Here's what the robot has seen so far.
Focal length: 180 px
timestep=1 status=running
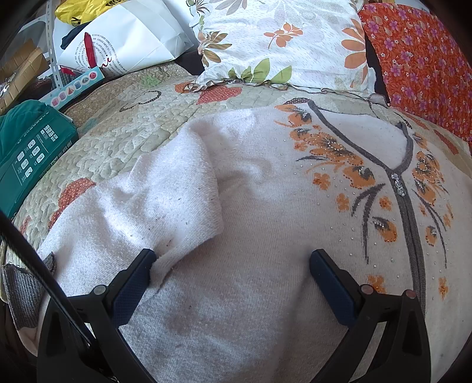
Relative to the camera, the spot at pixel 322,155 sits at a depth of 7 in.
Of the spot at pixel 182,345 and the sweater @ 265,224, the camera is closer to the spot at pixel 182,345.
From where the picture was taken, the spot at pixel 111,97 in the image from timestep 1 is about 15 in away.
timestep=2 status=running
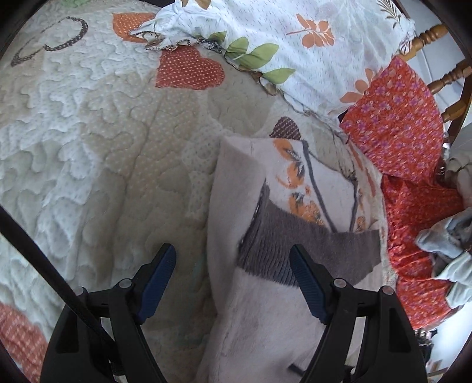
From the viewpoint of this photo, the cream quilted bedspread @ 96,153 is 4 in away.
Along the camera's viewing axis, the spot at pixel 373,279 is 10 in out.
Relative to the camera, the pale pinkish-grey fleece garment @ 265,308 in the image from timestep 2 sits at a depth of 4 in.
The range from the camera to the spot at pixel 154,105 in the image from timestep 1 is 12 in.
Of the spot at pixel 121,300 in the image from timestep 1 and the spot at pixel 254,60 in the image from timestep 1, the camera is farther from the spot at pixel 254,60 in the image from timestep 1.
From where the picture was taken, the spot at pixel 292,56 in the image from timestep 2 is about 8 in away.
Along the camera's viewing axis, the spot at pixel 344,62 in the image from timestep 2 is 8 in out.
